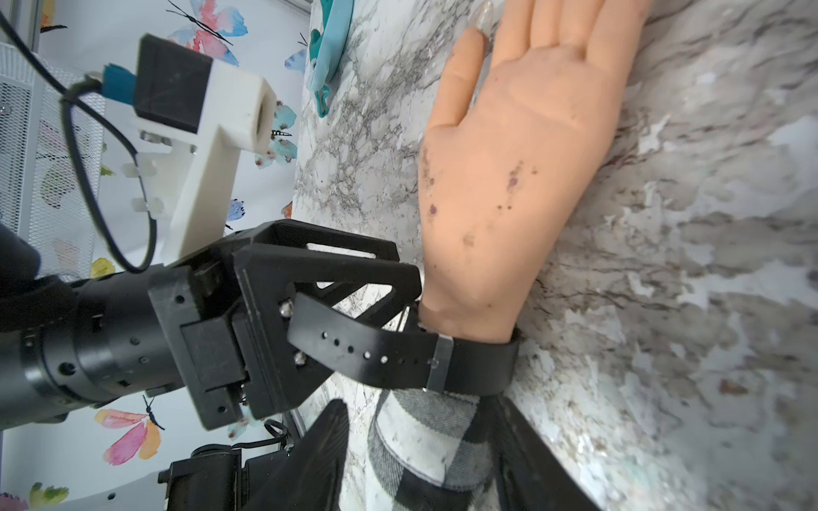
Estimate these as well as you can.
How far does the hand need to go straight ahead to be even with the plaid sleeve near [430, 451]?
6 mm.
